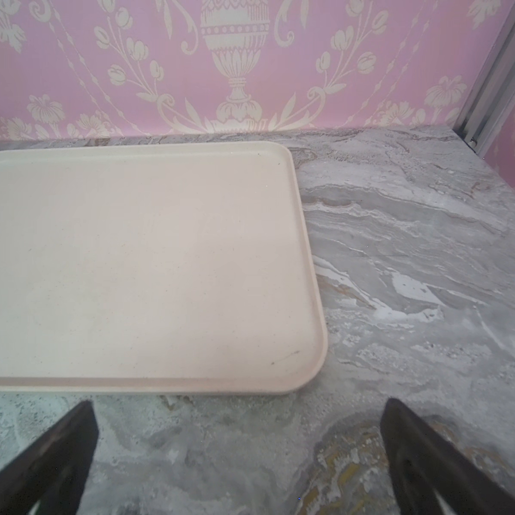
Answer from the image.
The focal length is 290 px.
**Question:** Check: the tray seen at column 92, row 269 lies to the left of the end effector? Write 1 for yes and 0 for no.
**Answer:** 1

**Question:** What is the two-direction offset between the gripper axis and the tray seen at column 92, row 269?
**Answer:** left 11.8 centimeters, down 3.5 centimeters

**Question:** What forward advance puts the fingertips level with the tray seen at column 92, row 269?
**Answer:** 15.0 centimeters

